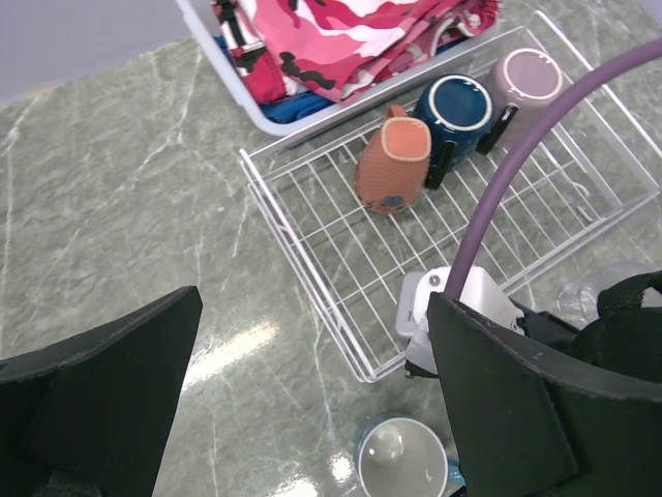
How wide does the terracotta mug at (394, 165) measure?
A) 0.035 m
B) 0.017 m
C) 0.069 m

C

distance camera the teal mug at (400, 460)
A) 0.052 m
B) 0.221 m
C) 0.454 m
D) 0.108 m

C

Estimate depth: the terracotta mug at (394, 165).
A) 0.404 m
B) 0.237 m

A

